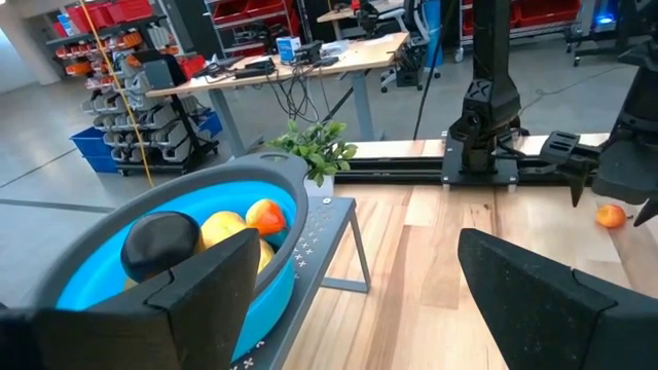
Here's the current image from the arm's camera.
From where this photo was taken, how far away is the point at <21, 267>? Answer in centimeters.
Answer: 217.3 cm
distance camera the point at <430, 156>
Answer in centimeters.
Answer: 67.5 cm
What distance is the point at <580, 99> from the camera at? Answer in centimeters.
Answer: 259.1 cm
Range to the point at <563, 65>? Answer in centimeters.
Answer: 322.1 cm
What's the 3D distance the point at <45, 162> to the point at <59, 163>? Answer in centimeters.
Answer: 12.5 cm
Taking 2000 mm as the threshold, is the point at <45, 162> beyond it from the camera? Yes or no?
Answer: yes
